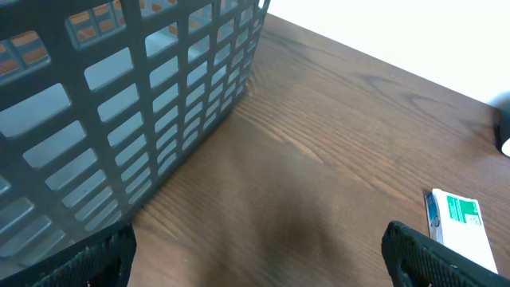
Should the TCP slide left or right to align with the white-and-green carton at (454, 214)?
My answer: right.
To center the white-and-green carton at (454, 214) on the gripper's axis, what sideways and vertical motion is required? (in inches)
Move 9.2 inches to the right and 5.4 inches down.
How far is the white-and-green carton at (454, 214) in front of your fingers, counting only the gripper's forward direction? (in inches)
Looks like 6.5 inches.
